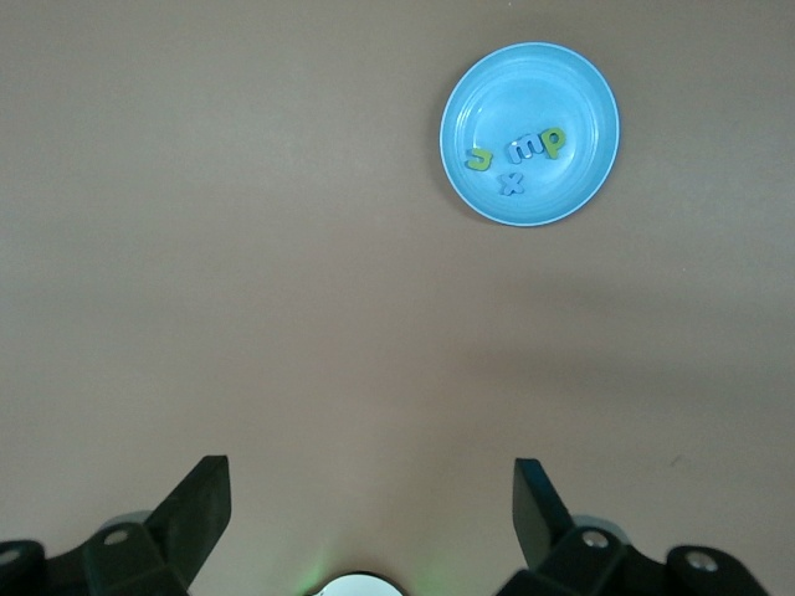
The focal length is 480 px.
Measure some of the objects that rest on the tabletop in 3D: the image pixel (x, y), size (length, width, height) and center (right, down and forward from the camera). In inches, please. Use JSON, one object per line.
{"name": "blue plate", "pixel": [529, 134], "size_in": [7.7, 7.6, 0.8], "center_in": [5.9, -7.3, 21.9]}

